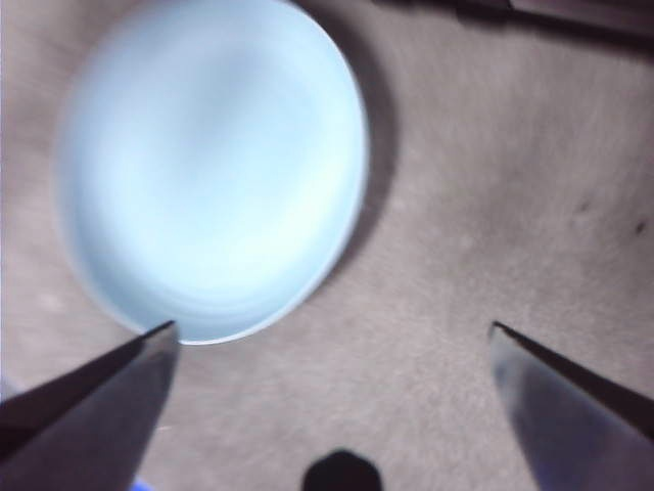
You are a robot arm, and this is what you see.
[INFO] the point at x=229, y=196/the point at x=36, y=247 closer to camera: the point at x=229, y=196
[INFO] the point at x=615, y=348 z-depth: 8.2 inches
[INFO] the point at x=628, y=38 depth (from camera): 8.0 inches
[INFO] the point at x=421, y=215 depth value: 9.5 inches
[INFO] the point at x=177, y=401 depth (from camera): 11.4 inches
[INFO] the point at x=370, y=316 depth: 9.8 inches
